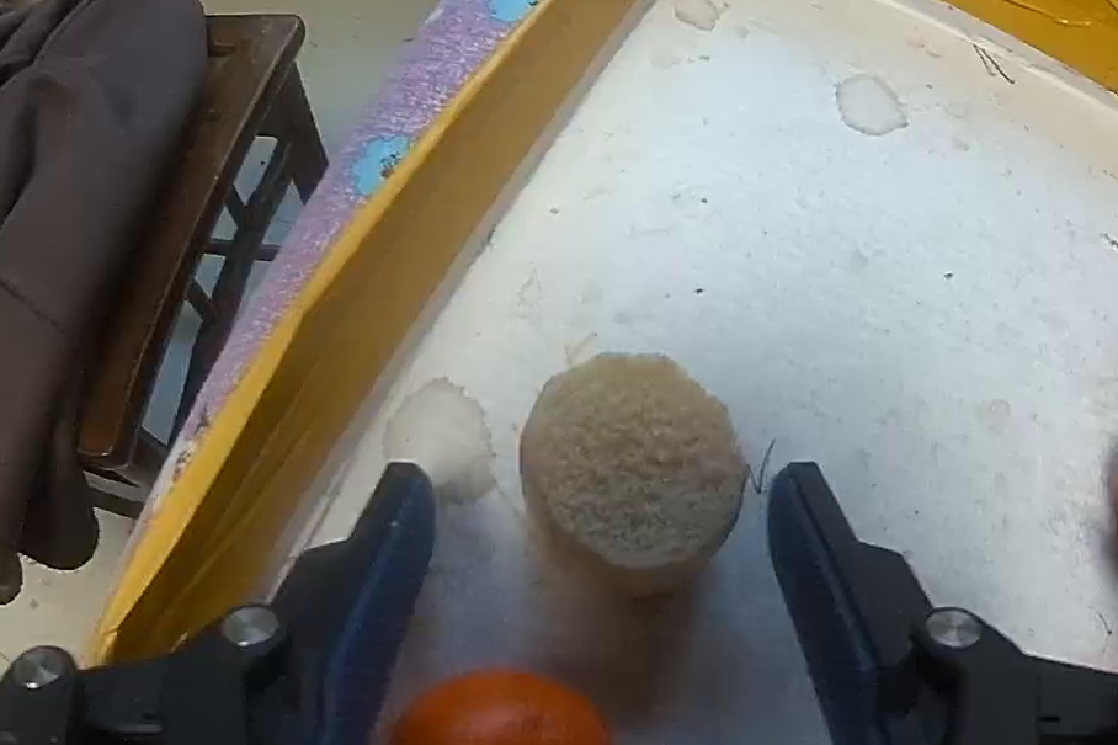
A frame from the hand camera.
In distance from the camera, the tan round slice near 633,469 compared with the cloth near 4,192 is closer.
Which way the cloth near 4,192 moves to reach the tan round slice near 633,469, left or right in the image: right.
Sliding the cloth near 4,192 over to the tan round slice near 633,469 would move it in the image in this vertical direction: down.
